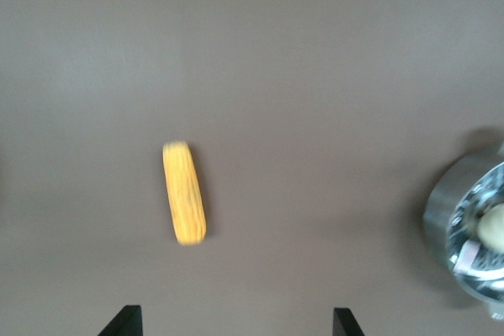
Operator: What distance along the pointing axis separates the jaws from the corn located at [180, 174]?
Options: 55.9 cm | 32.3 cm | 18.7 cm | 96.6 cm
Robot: 32.3 cm
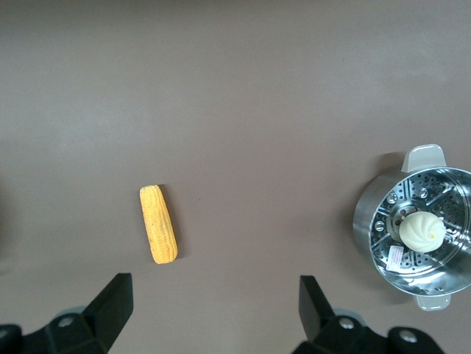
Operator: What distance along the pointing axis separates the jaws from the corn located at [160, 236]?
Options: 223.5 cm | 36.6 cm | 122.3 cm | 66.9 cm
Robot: 36.6 cm
